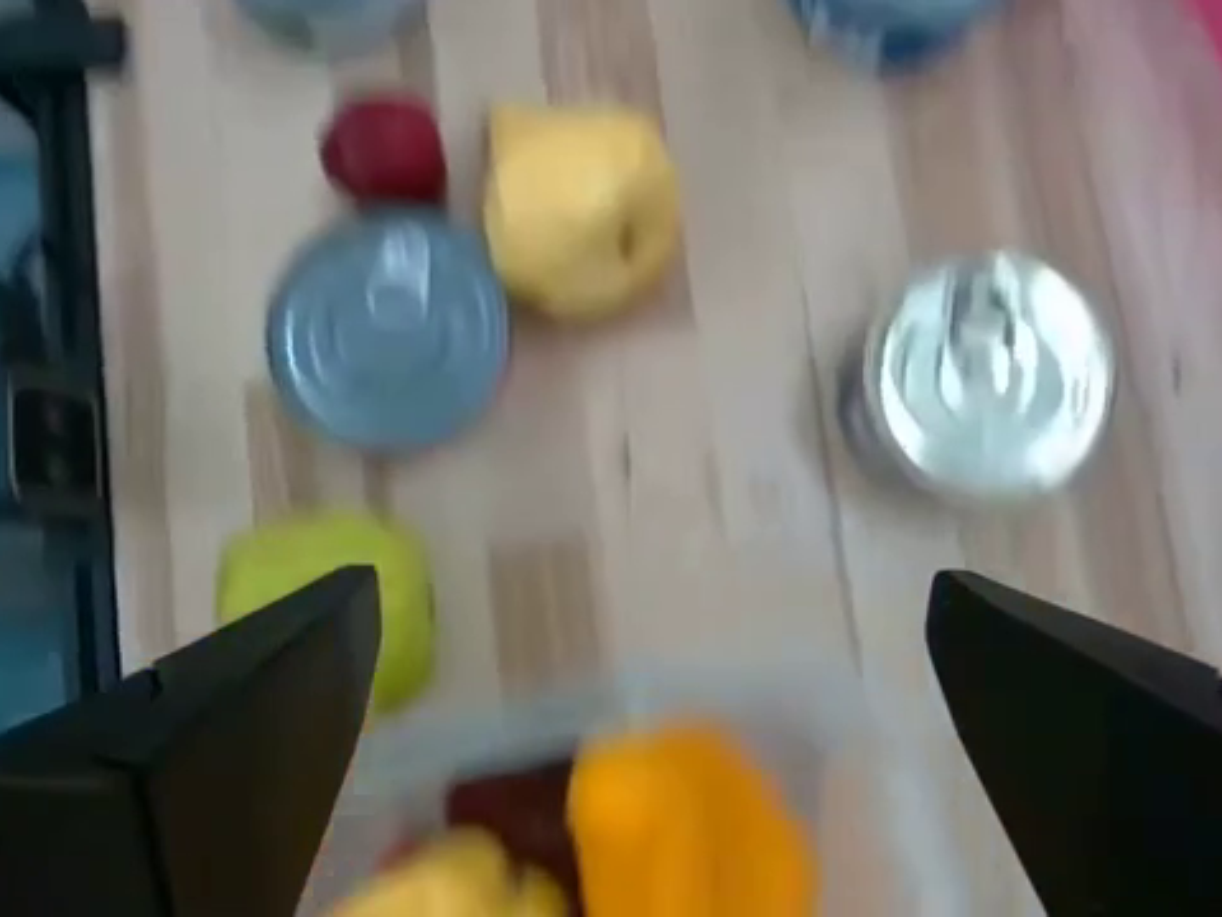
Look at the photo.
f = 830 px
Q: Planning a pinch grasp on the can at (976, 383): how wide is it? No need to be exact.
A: roughly 3 in
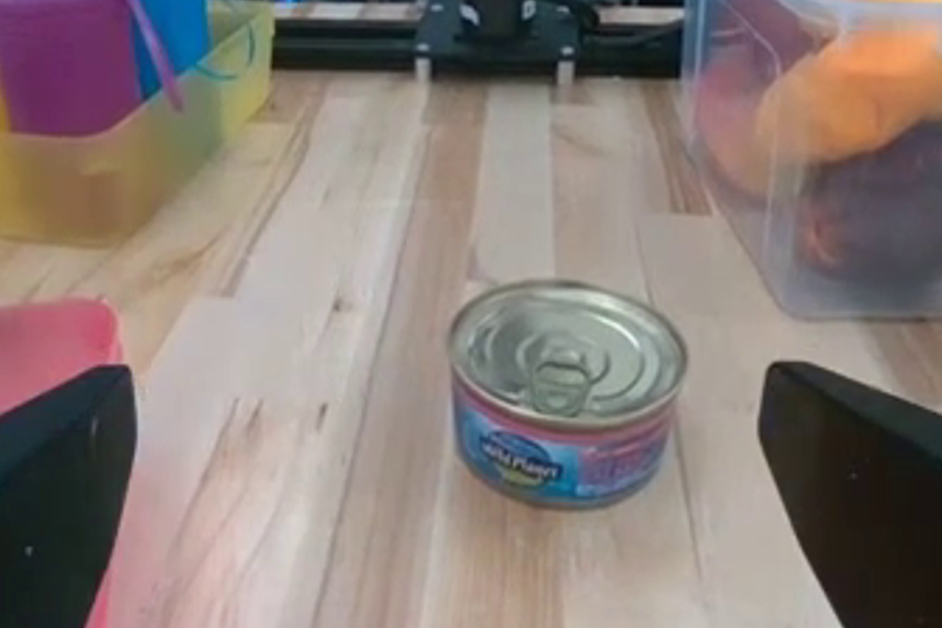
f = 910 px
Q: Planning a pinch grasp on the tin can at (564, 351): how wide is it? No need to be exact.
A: roughly 3 in
